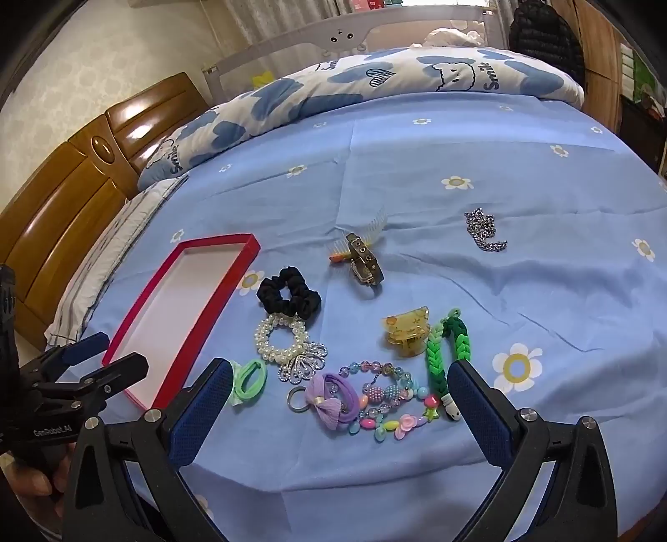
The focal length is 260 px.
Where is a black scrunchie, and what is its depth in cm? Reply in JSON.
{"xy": [304, 302], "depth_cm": 25.8}
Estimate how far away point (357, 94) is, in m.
0.678
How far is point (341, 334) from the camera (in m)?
0.243
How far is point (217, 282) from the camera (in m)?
0.355
